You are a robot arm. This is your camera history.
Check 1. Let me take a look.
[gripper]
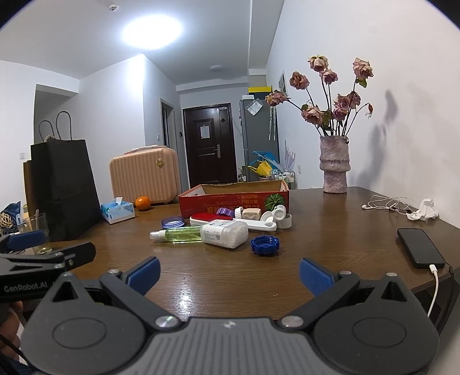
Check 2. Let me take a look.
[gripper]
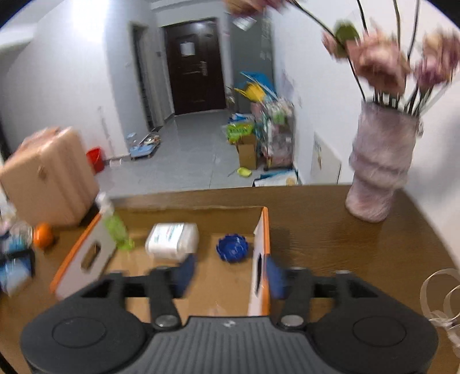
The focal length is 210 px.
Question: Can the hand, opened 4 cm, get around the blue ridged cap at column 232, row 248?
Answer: No

